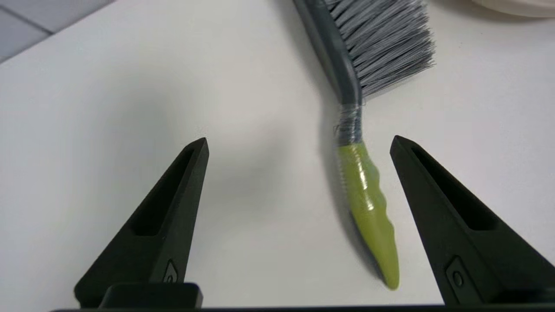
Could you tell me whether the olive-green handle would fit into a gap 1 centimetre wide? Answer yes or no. No.
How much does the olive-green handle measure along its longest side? 11.3 centimetres.
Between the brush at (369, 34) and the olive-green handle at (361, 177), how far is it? 10.4 centimetres.
